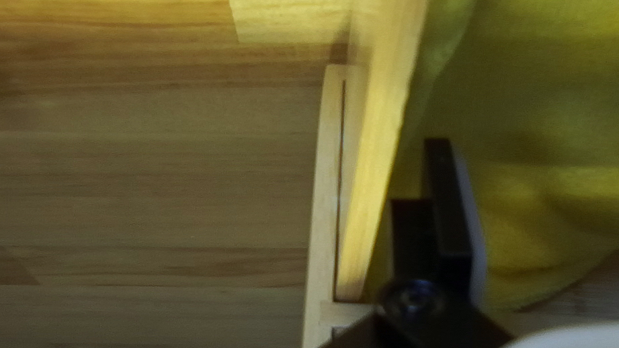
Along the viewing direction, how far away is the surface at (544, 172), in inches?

8.1 inches.

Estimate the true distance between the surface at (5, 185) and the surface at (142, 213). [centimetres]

5.5 centimetres.

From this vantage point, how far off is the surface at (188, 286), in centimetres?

37.4 centimetres.

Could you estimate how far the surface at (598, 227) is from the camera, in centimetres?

21.4 centimetres.

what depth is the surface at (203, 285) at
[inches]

14.6 inches.

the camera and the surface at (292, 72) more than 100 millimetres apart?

Yep.

